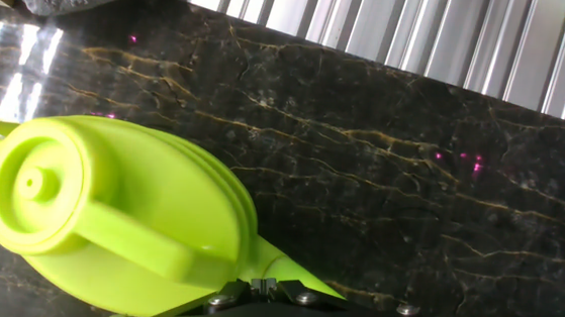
1. Please verify whether the lens is less than 20 cm from the point at (472, 86).
no
2. Less than 100 cm between the lens and the point at (296, 142)?
yes
3. Taking depth into account, what's the distance between the point at (314, 146) and the point at (342, 284) in centimeters? Tell me briefly.
About 13.0 cm apart.
4. Which of the point at (96, 160) and the point at (314, 146) is the camera farther from? Tell me briefly.
The point at (314, 146) lies farther out.
5. Camera-to-point at (215, 255) range in centimeters? Tell me briefly.
Close to 27.7 cm.
6. Depth to the point at (421, 278), please. In centimeters, please. Tell me briefly.
42.6 cm.
